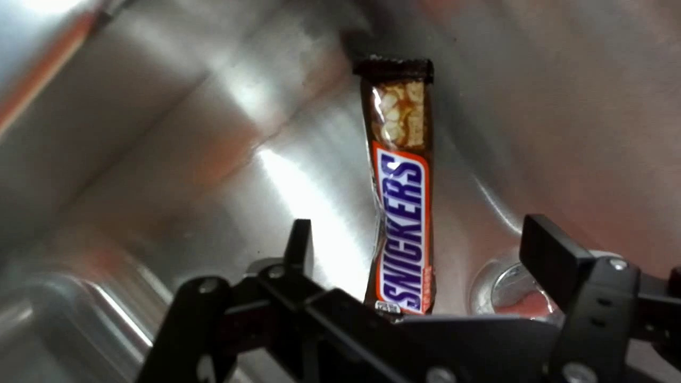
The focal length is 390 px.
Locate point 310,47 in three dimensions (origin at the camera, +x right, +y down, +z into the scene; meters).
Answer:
(-0.016, -0.069, 0.183)

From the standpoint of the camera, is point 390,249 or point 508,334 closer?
point 508,334

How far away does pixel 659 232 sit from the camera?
18.6cm

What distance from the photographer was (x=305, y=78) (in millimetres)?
189

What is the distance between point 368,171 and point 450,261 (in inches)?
2.58

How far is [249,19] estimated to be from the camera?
0.573 feet

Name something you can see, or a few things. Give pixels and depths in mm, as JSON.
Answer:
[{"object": "drain", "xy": [513, 293], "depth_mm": 207}]

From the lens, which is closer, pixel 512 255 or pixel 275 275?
pixel 275 275

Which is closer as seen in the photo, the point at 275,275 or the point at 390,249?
the point at 275,275

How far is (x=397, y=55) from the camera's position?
0.18 meters

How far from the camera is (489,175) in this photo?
0.19 meters

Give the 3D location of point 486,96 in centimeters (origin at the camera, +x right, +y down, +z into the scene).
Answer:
(6.6, -4.5, 18.1)

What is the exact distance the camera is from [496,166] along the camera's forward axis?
0.19 metres

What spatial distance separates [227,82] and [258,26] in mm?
30

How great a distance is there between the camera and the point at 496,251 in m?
0.20

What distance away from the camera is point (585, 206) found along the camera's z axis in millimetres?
188

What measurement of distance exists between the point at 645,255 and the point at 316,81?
0.593ft

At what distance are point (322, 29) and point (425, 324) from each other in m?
0.14
